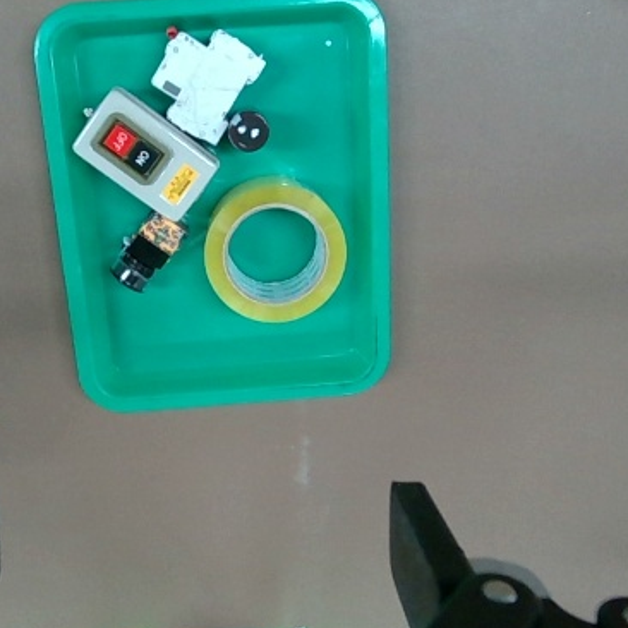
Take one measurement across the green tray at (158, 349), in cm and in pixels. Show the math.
Actual size ≈ 26.3 cm
Endpoints: (55, 211), (388, 185)
Apparent size = √((388 - 55)² + (211 - 185)²) = 334 px
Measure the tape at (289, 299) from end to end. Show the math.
Actual size ≈ 11.5 cm
Endpoints: (275, 177), (275, 321)
Apparent size = 321 - 177 = 144 px
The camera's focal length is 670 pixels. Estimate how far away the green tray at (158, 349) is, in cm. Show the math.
Depth = focal length · actual size / apparent size = 670 · 26.3 / 334 = 52.8 cm
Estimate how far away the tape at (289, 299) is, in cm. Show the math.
Depth = focal length · actual size / apparent size = 670 · 11.5 / 144 = 53.5 cm
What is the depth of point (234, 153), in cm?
54.2
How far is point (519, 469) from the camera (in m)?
0.63
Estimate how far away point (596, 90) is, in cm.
54.0
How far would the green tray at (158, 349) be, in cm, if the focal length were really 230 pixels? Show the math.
Depth = focal length · actual size / apparent size = 230 · 26.3 / 334 = 18.1 cm
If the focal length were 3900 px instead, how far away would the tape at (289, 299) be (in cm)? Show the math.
Depth = focal length · actual size / apparent size = 3900 · 11.5 / 144 = 311.5 cm
